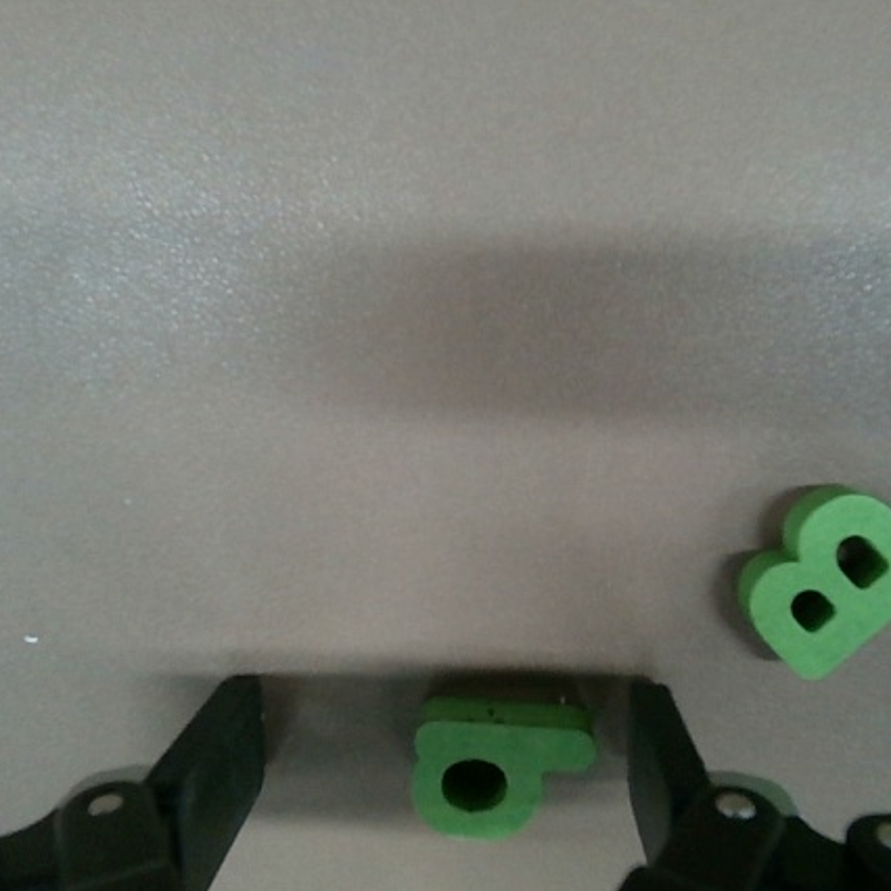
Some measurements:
<question>Estimate how far from the lens the green letter at (x=498, y=766) is. (Unit: millimetres) A rough figure will do. Write numbers in words.</question>
<answer>one hundred fifty-one millimetres</answer>
<question>Does the green letter at (x=498, y=766) sit on the left-hand side of the gripper in this picture?</question>
<answer>no</answer>
